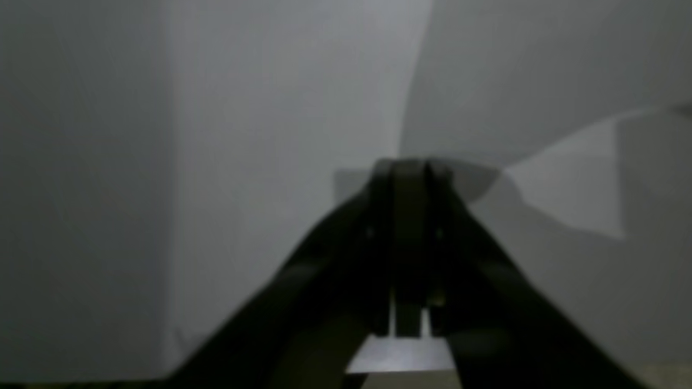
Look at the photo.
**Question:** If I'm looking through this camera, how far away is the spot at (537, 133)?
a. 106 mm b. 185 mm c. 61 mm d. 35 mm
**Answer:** a. 106 mm

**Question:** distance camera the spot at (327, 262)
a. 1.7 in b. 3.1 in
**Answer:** b. 3.1 in

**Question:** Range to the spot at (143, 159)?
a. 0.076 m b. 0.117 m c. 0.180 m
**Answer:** c. 0.180 m

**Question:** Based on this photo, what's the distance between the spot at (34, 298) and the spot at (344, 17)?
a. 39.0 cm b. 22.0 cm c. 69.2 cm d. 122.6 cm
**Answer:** b. 22.0 cm

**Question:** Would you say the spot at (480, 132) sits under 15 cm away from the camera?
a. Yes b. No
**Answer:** a. Yes

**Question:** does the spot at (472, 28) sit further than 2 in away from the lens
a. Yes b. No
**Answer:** a. Yes

